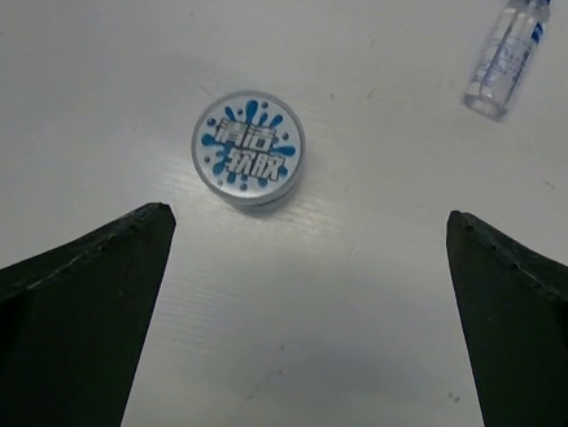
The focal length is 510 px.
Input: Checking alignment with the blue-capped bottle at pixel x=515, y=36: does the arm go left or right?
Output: right
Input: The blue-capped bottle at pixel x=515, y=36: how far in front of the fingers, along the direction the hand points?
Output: about 20.6 cm
